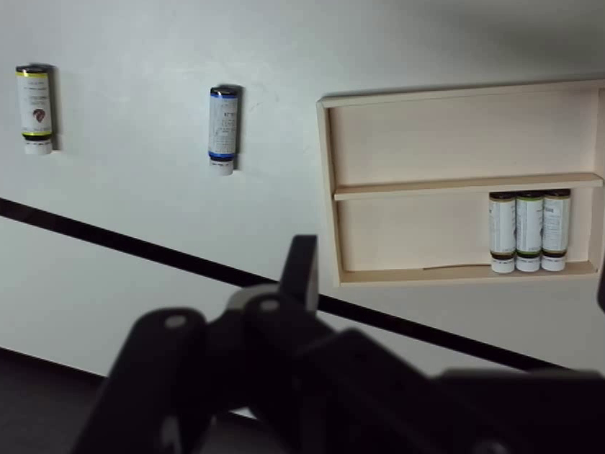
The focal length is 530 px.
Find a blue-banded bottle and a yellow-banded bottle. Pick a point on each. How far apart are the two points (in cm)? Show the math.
Blue-banded bottle: at (224, 125), depth: about 47.4 cm
Yellow-banded bottle: at (34, 103), depth: about 47.2 cm
Gap across the image: about 16.9 cm
Depth gap = 47.4 - 47.2 = 0.2 cm
Distance = sqrt(gap across the image^2 + depth gap^2) = sqrt(16.9^2 + 0.2^2) = 16.9 cm
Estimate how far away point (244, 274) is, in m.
0.537
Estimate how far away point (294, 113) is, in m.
0.487
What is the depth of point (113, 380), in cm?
9.1
